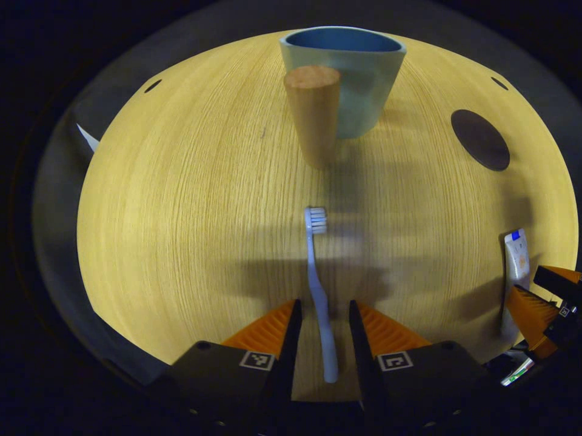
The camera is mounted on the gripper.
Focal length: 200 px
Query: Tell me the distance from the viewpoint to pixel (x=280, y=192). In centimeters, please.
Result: It's roughly 16.7 cm from the lens.
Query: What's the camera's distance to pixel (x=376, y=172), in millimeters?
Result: I'd estimate 155 mm.
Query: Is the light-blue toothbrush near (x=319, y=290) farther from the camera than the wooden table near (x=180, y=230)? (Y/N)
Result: N.
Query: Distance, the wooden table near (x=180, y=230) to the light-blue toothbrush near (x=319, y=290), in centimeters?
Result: Somewhere around 15.3 cm.
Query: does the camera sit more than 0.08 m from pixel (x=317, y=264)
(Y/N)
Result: Y.
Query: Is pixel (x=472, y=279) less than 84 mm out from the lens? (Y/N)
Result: N.
